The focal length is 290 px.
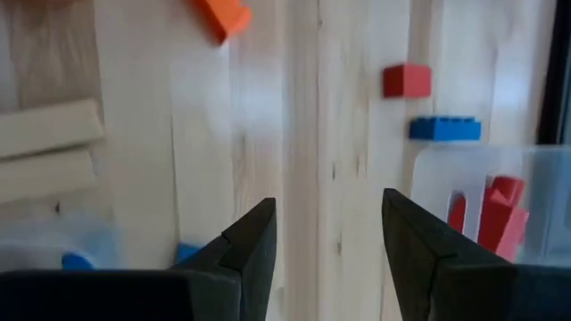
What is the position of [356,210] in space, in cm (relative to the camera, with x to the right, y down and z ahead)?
(6.6, 4.8, 28.8)

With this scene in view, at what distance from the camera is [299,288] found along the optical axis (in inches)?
10.86

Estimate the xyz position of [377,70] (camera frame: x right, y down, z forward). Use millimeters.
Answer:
(84, -87, 274)

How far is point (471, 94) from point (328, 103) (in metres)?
0.18

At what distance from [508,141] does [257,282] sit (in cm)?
40.8

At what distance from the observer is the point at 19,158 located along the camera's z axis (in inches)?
6.82

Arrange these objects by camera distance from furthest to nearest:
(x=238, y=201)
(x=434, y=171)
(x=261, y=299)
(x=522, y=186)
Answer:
(x=522, y=186) → (x=434, y=171) → (x=238, y=201) → (x=261, y=299)

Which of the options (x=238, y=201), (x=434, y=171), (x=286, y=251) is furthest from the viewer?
(x=434, y=171)

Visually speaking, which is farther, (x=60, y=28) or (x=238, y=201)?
(x=238, y=201)

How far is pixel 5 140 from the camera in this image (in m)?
0.17

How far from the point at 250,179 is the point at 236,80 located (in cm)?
8.0

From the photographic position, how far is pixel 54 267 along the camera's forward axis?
0.643 ft

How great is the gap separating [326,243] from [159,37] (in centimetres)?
22.4

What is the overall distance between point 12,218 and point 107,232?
54 millimetres

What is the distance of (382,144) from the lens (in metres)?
0.29

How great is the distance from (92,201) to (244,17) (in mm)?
165

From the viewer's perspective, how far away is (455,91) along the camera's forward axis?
31.5 cm

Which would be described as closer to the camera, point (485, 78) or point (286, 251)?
point (286, 251)

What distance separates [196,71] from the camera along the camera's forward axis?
0.21 m

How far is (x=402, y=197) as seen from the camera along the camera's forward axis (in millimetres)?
103

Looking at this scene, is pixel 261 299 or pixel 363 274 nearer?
pixel 261 299

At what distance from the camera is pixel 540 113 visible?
0.38m

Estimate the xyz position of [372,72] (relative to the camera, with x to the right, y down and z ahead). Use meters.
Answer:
(0.078, -0.084, 0.272)
